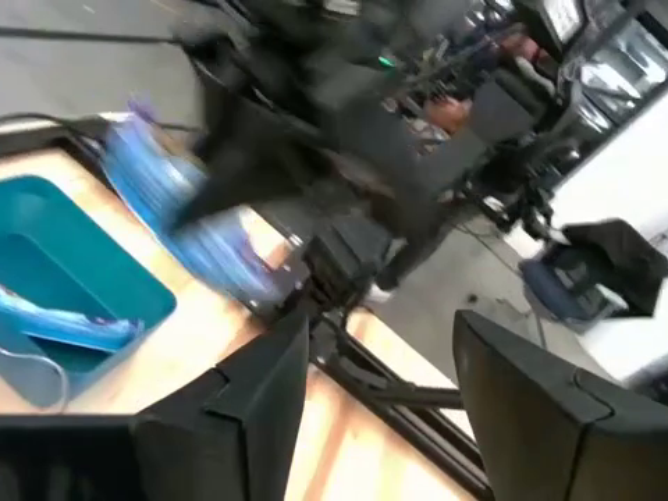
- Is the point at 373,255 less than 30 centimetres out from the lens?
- No
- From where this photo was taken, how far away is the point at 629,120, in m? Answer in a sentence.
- From the viewpoint of this photo, the point at 629,120 is 3.542 metres away.
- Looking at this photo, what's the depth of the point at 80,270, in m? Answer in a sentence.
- From the lens, the point at 80,270 is about 0.440 metres away.
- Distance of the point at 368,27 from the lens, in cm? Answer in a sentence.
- The estimated depth of the point at 368,27 from the camera is 20.6 centimetres.
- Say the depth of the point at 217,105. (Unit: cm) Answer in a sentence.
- The camera sees the point at 217,105 at a depth of 22.2 centimetres.
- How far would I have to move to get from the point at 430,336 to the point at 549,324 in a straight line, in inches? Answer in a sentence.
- From the point at 430,336 to the point at 549,324 it is 56.1 inches.
